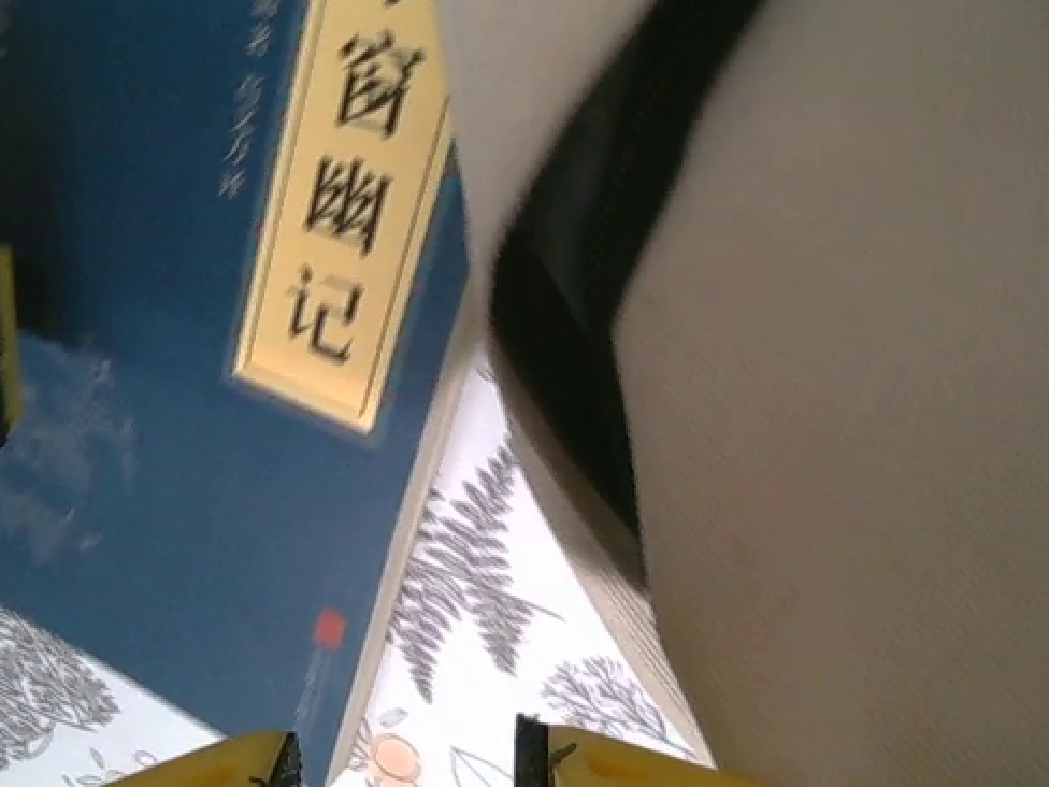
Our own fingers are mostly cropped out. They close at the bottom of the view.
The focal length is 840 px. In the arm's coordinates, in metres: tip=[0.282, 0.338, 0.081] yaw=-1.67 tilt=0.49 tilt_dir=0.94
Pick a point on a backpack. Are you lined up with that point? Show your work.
Backpack: at (867, 362)
Spot straight below the gripper: (557, 577)
Gap right in the image ≈ 0.043 m
Gap up in the image ≈ 0.044 m
Image right, in the arm's axes = (cos(yaw), sin(yaw)) = (cos(-1.67), sin(-1.67)) = (-0.099, -0.995)
Image up, in the arm's axes = (-sin(yaw), cos(yaw)) = (0.995, -0.099)
Move = gap right * image right + gap up * image up = 0.043 * (-0.099, -0.995) + 0.044 * (0.995, -0.099) = (0.040, -0.047) m
New position = tip + move = (0.282, 0.338) + (0.040, -0.047) = (0.322, 0.291) m
Length of the move = sqrt(0.040^2 + (-0.047)^2) = 0.062 m
Lined up (within 0.02 m)? 0.062 >= 0.02, so no
